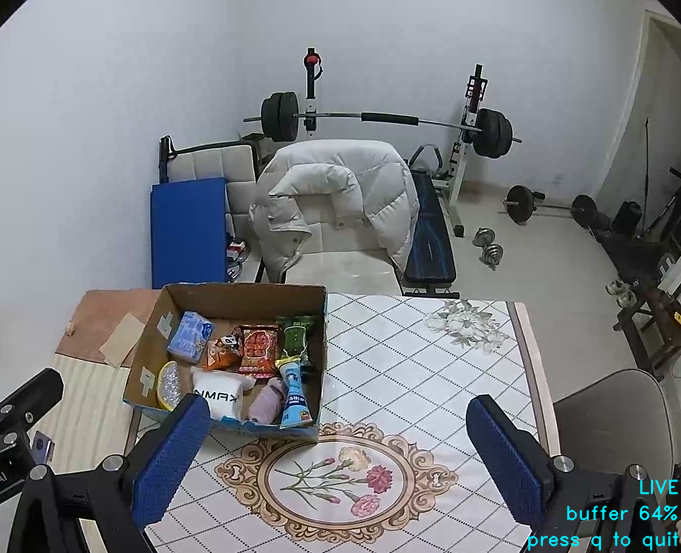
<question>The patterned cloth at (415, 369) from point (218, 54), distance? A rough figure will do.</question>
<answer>1679 millimeters</answer>
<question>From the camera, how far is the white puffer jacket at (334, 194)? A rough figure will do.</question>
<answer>1024 millimeters</answer>
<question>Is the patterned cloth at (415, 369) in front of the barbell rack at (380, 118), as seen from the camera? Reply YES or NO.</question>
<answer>YES</answer>
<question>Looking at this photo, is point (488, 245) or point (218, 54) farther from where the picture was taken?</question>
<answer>point (488, 245)</answer>
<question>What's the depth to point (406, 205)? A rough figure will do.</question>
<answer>1033 millimeters</answer>
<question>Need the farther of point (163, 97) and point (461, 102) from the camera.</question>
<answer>point (461, 102)</answer>
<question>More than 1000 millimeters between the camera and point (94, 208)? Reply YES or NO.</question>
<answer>NO</answer>
